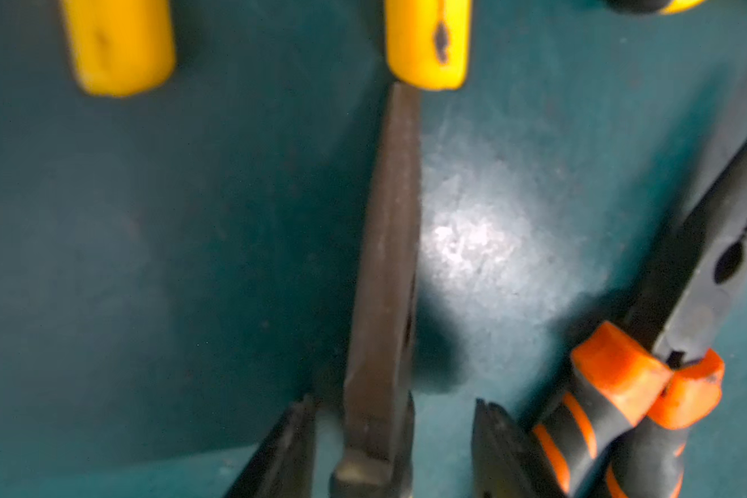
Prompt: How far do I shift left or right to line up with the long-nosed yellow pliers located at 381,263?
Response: left by 3 millimeters

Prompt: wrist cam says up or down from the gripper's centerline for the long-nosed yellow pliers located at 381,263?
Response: up

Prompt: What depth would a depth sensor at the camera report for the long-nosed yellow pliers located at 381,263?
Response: 68 millimeters

